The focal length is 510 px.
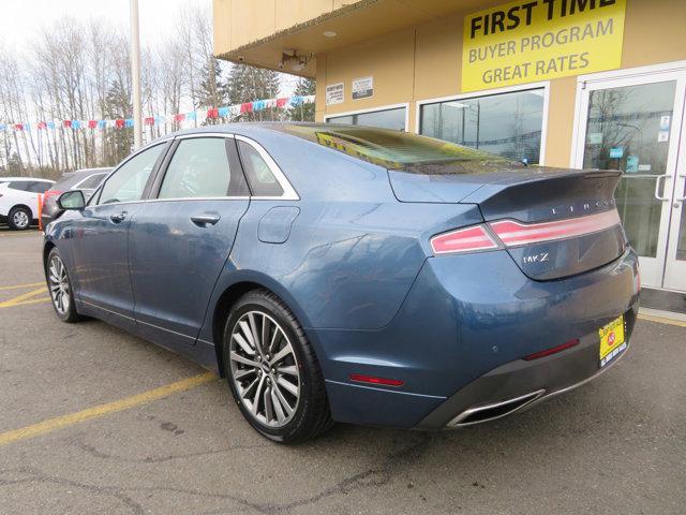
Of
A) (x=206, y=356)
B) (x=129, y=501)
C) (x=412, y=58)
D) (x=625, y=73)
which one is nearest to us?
(x=129, y=501)

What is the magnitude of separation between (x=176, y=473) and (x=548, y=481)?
5.22 feet

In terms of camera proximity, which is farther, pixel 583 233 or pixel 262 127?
pixel 262 127

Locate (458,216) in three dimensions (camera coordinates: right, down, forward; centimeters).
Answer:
(42, -15, 186)

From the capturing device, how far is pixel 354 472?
2.23 meters

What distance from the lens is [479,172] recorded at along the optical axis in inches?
89.9

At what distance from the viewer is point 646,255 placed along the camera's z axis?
5.41 metres

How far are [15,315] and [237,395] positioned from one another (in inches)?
132

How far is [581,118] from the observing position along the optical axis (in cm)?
575

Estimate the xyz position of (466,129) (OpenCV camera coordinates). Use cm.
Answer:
(171, -177, 704)

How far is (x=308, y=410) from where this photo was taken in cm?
224

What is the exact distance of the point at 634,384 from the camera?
121 inches

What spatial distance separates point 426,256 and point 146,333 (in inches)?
86.2

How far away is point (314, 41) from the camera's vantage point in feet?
26.6

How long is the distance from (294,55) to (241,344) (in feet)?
24.6

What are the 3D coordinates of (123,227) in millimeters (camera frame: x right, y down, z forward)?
(-1448, -195, 3367)

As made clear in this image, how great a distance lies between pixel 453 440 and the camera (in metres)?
2.47

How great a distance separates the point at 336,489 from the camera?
6.95 ft

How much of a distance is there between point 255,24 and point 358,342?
740 cm

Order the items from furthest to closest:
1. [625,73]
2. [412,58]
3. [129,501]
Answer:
[412,58] → [625,73] → [129,501]

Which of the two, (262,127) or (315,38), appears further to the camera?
(315,38)

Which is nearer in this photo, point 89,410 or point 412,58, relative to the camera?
point 89,410

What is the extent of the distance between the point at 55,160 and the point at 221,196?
47.8m
